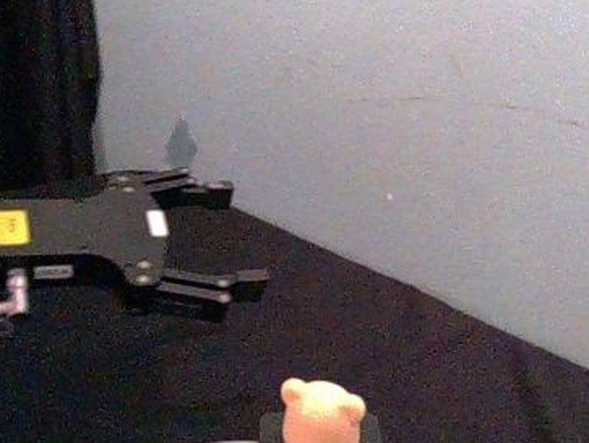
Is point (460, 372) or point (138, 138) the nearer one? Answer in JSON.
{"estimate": "point (460, 372)"}
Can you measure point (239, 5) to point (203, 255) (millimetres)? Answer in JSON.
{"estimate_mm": 268}
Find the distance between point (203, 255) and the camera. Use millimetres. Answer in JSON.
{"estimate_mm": 634}
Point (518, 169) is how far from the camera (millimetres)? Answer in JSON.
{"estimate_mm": 493}
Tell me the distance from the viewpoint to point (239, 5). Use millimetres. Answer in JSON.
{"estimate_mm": 678}
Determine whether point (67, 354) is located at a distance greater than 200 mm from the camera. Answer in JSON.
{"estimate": true}
